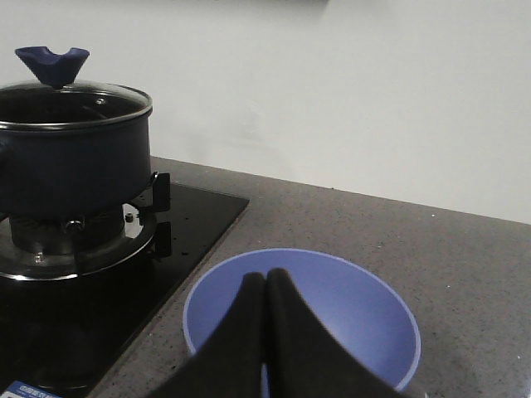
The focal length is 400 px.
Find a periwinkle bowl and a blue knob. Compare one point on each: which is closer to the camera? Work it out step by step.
Periwinkle bowl: pixel (358, 323), depth ≈ 30.7 cm
Blue knob: pixel (51, 62), depth ≈ 37.4 cm
Compare the depths: 30.7 < 37.4
Closer to the camera: periwinkle bowl
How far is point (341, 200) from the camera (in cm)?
59.6
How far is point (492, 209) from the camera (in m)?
0.583
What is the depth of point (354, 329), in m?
0.307
